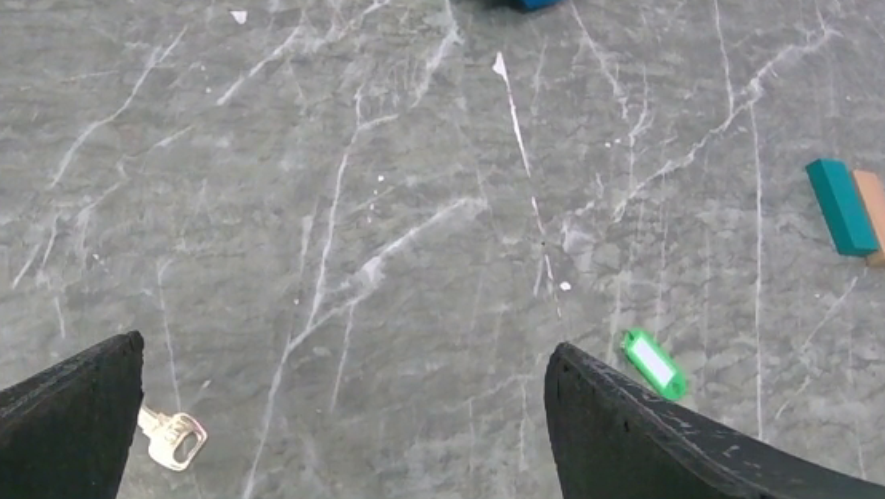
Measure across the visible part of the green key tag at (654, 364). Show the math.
Real size: about 4.9 cm
Endpoints: (626, 333), (681, 395)
Apparent size = sqrt((681 - 626)^2 + (395 - 333)^2) = 83 px
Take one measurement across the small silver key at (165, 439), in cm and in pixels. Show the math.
Real size: about 2.3 cm
Endpoints: (155, 460), (179, 413)
Apparent size = sqrt((179 - 155)^2 + (460 - 413)^2) = 53 px
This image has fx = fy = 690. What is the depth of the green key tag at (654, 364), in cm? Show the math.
Distance from the camera = focal length * real size / apparent size = 690 * 4.9 / 83 = 40.7 cm
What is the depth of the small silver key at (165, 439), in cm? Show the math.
Distance from the camera = focal length * real size / apparent size = 690 * 2.3 / 53 = 29.9 cm
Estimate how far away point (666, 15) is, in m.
0.555
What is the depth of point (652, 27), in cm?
54.2
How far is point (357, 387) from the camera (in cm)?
35.2
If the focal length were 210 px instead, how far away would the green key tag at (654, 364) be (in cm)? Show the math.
Distance from the camera = focal length * real size / apparent size = 210 * 4.9 / 83 = 12.4 cm
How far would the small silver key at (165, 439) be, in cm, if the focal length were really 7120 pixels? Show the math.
Distance from the camera = focal length * real size / apparent size = 7120 * 2.3 / 53 = 309.0 cm
